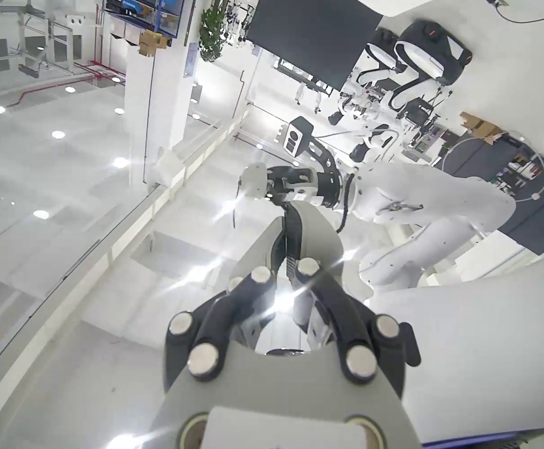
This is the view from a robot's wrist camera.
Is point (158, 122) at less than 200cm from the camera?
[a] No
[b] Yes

[a] No

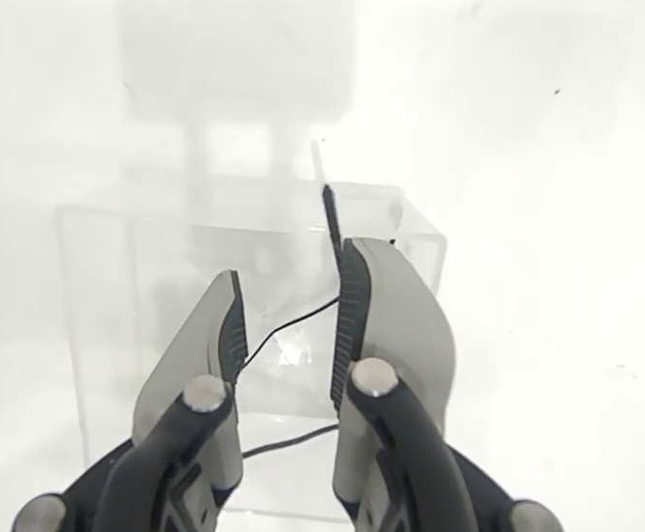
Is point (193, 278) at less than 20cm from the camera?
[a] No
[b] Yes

[b] Yes

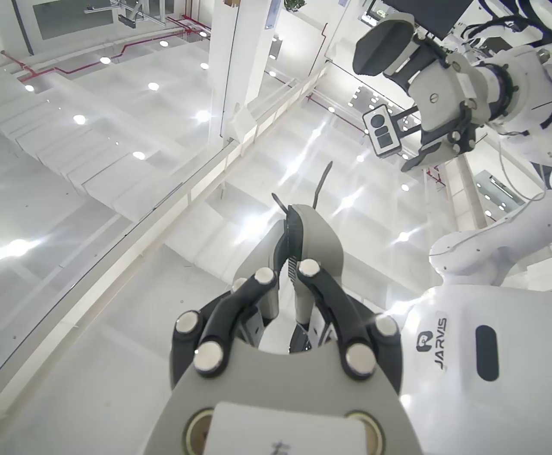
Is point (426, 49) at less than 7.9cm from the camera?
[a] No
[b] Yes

[a] No

